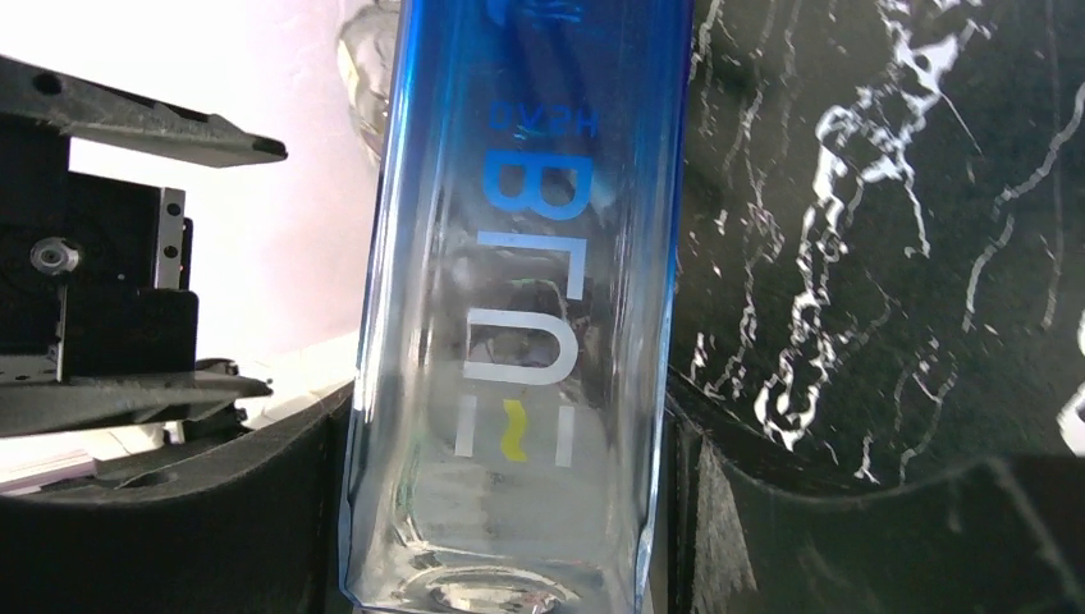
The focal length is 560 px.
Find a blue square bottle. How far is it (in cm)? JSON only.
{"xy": [499, 508], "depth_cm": 9.5}
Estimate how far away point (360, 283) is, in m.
0.851
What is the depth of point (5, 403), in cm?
19.8
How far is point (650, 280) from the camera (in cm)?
10.2
